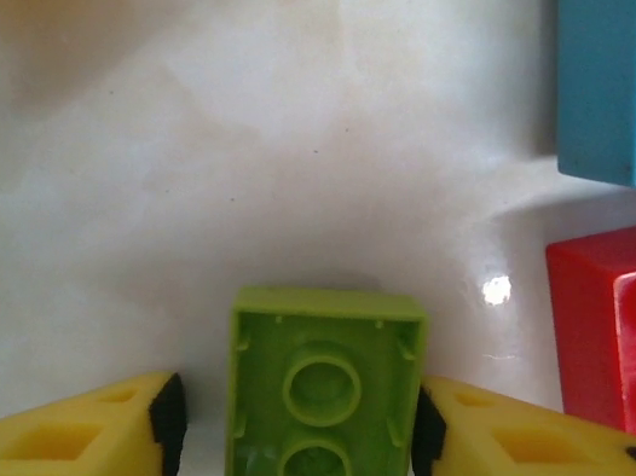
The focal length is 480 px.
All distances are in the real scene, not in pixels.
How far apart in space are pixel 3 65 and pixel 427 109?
2.93 inches

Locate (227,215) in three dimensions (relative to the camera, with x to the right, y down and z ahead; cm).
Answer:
(-1.6, -0.4, 8.6)

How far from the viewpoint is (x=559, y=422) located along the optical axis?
7.3 cm

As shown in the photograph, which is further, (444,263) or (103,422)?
(444,263)

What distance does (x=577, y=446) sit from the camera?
6.8 cm

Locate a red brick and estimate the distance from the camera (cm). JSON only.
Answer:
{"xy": [622, 329], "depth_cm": 7.5}

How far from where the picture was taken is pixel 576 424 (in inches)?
2.86

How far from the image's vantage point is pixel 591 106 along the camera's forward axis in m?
0.072

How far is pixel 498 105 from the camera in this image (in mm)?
84

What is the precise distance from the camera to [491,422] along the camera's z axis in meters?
0.073

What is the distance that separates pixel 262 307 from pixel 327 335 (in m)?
0.013

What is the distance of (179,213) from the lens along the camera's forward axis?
0.281ft

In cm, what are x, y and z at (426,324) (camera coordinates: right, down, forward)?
(1.8, 1.4, 7.9)

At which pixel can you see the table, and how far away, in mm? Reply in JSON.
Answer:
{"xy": [217, 147], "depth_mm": 83}

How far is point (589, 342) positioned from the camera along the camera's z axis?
0.272 feet

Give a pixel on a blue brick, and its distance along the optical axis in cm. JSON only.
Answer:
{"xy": [628, 51], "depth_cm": 6.3}

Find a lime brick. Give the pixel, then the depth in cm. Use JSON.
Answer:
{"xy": [325, 395], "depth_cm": 8.4}

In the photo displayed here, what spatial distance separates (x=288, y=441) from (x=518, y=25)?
0.270 ft

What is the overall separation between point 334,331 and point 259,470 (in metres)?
0.030

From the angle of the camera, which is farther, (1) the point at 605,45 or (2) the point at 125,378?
(2) the point at 125,378
